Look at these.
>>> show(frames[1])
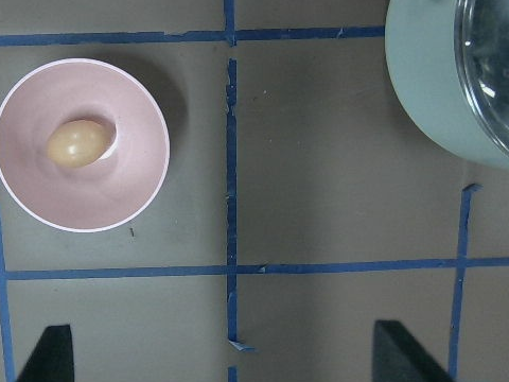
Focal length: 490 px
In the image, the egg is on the left.
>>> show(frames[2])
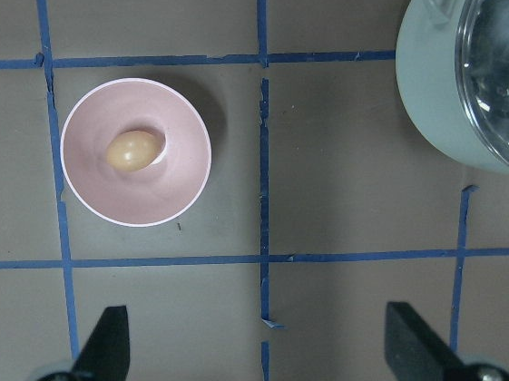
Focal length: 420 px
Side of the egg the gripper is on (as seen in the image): right
